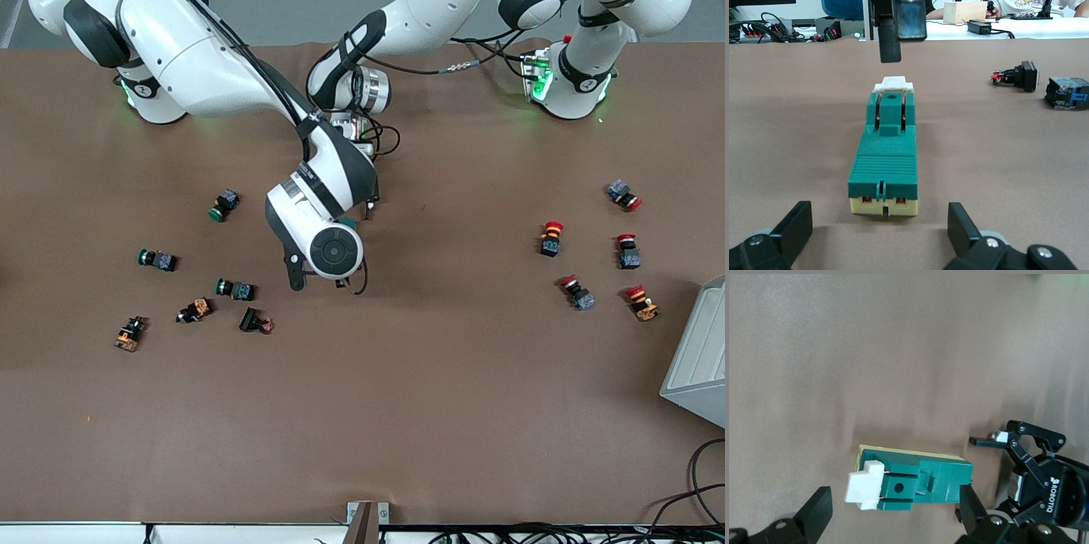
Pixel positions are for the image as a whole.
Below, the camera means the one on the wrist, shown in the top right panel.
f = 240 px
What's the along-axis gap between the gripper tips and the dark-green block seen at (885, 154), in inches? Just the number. 0.2
